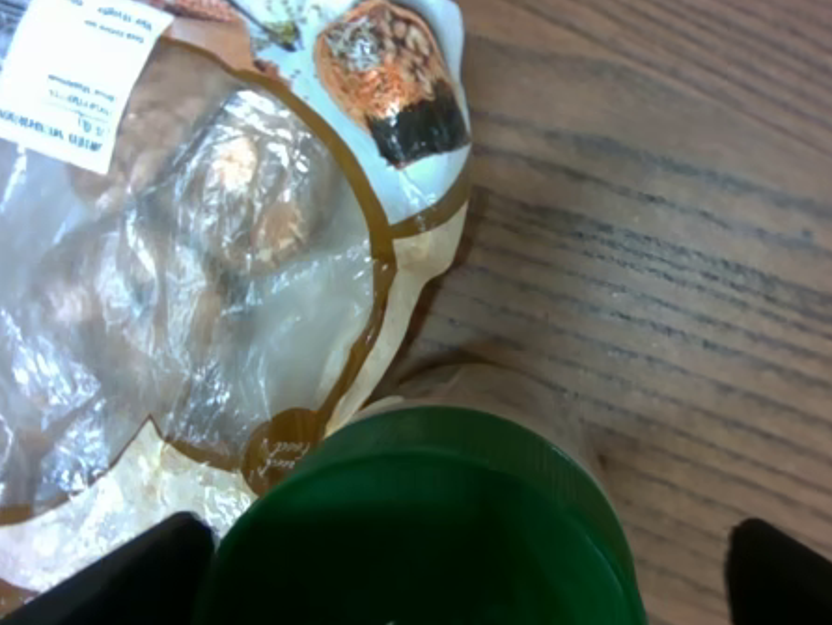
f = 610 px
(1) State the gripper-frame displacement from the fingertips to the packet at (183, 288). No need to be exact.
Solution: 70 millimetres to the left, 21 millimetres up, 58 millimetres forward
